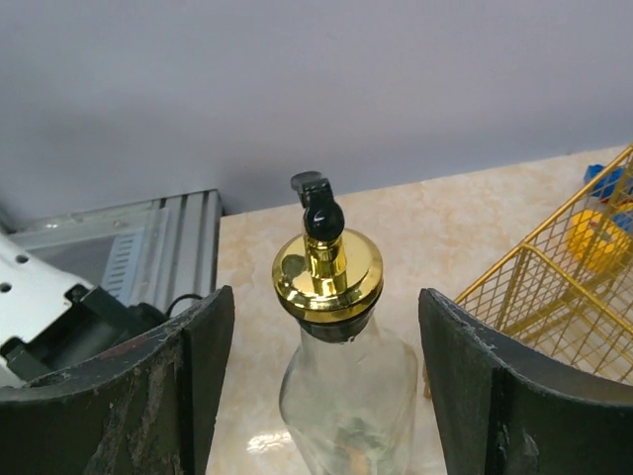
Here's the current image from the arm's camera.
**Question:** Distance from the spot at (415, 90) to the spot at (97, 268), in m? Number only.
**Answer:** 0.445

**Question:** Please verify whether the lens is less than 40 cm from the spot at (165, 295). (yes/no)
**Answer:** No

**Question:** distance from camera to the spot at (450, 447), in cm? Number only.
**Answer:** 10.9

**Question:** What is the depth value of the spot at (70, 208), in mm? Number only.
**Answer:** 596

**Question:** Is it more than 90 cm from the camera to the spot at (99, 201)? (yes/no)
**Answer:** No

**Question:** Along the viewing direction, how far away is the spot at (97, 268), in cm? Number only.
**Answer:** 52.5

